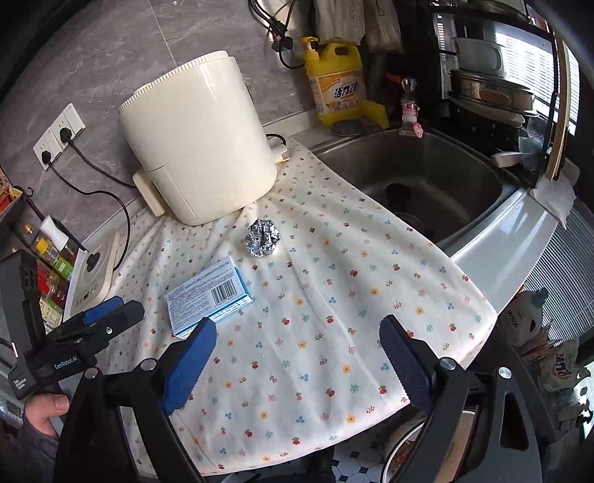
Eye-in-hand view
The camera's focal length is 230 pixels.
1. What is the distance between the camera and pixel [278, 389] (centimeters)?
18.7 cm.
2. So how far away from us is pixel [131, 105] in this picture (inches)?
7.5 in.
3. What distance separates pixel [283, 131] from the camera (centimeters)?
52.1 cm.
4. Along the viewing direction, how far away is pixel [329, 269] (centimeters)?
25.5 cm.
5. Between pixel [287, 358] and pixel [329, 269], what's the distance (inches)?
4.2 in.
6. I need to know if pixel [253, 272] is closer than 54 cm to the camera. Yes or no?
Yes.
